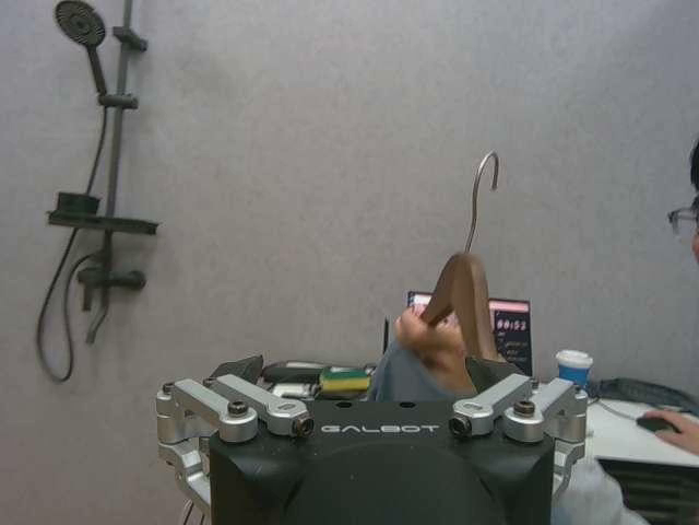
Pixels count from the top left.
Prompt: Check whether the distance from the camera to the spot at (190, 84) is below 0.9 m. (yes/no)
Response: No.

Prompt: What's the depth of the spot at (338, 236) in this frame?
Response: 1.31 m.

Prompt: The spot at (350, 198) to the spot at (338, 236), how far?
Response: 0.12 m.

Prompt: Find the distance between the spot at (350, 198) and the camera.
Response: 1.30 m.

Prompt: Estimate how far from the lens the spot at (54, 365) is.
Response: 1.31 m.

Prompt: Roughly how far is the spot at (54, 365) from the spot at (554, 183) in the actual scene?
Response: 1.63 m.

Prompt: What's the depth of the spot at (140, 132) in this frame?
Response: 1.30 m.

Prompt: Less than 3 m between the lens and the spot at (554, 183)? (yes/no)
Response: Yes.

